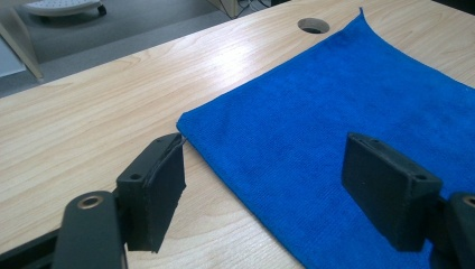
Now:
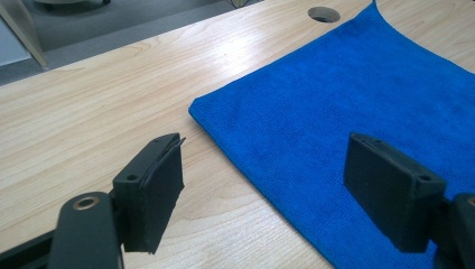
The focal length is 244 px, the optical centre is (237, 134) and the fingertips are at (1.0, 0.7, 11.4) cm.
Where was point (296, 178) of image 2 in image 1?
[285, 194]
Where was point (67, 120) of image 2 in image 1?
[53, 137]
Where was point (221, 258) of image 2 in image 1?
out of view
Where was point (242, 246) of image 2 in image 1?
[229, 265]
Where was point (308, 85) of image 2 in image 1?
[298, 97]
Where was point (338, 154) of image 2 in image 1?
[327, 167]
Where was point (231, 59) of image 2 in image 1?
[220, 72]
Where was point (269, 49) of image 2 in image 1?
[259, 62]
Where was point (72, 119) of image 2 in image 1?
[58, 136]
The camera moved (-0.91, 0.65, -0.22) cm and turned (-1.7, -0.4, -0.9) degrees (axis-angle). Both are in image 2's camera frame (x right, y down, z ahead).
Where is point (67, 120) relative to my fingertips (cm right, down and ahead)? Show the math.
Same point in image 1: (53, 137)
Lens distortion: small
With the camera's turn undone = (53, 137) rotated by (1.7, 0.4, 0.9) degrees = (56, 127)
Disparity in x = 56 − 67 = -11 px
Pixels from centre = 56 − 237 = -181 px
Depth = (focal length × move right − pixels from centre × move ahead) ÷ disparity = (244 × (-0.91) − (-181) × (-0.22)) ÷ (-11) = (-222.04 − 39.82) ÷ (-11) = -261.86 ÷ (-11) = 23.8 cm
Right of the camera ≈ -16.8 cm
Down from the camera ≈ -1.4 cm
From the fingertips = (right, down, depth) − fingertips = (-16.8, -1.4, 23.8) − (1.0, 0.7, 11.4) = (-17.8, -2.1, 12.4) cm
If I closed now, would that point be between the fingertips? no
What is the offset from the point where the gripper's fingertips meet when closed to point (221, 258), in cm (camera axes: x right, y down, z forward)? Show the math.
Same point in image 1: out of view, so can't triangulate
Depth ≈ 16.4 cm
Right of the camera = (x − centre x) × depth ÷ focal length = (221 − 237) × 16.4 ÷ 244 = -1.1 cm
Down from the camera = (y − centre y) × depth ÷ focal length = (258 − 134) × 16.4 ÷ 244 = 8.3 cm
From the fingertips = (right, down, depth) − fingertips = (-1.1, 8.3, 16.4) − (1.0, 0.7, 11.4) = (-2.1, 7.6, 5.0) cm
If I closed now, would that point be between the fingertips? no
